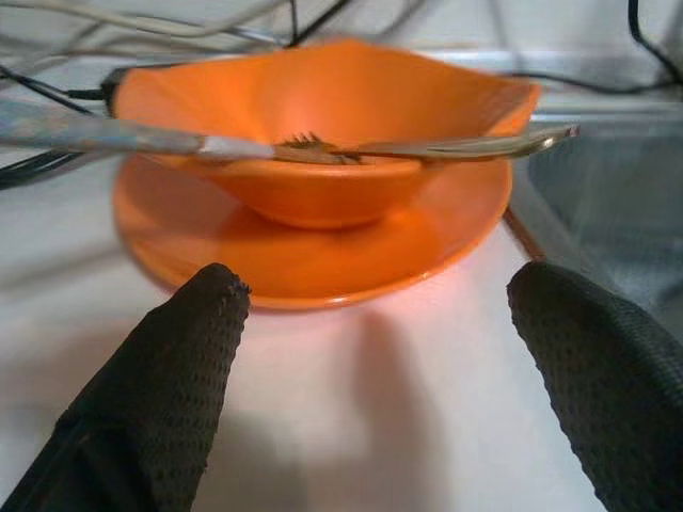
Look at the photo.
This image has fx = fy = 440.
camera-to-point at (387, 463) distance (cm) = 12.8
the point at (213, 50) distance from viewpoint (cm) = 37.3
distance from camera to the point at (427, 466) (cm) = 12.7
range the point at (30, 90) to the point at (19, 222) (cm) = 20.3
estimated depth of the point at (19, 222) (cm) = 23.0
